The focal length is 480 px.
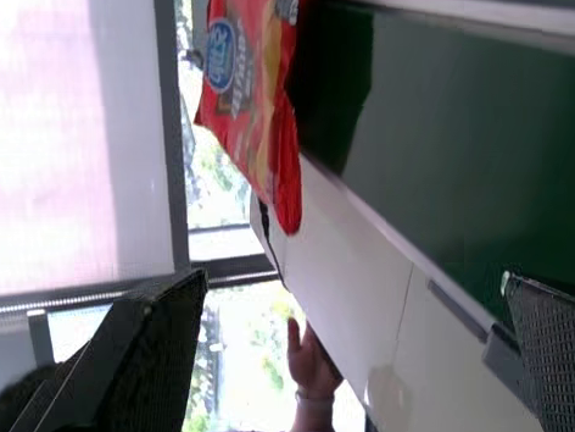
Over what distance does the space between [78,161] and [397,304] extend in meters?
0.732

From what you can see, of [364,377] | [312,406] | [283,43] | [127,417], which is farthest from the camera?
[312,406]

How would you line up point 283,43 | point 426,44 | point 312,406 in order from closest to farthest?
point 426,44 → point 283,43 → point 312,406

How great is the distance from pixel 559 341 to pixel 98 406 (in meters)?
0.073

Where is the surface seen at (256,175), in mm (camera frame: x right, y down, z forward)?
(-20, -26, 313)

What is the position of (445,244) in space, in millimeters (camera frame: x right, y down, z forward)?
(64, 12, 191)

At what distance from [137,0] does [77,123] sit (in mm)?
240

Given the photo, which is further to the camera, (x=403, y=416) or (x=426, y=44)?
(x=403, y=416)

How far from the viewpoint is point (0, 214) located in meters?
0.909

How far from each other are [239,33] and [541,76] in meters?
0.216

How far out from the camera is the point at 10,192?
35.56 inches

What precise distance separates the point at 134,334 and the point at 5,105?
945mm

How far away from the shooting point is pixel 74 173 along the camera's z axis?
91.7cm

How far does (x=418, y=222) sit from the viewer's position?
208 mm

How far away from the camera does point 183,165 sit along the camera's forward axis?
93.6 centimetres

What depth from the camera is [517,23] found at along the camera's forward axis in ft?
0.488

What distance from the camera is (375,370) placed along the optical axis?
0.444 metres

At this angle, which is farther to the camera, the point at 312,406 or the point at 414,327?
the point at 312,406

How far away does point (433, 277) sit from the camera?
0.655 feet

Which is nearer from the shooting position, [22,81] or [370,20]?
[370,20]

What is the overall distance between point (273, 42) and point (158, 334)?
0.220 m

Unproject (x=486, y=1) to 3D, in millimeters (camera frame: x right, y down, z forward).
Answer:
(66, -71, 159)

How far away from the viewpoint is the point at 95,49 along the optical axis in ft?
2.830
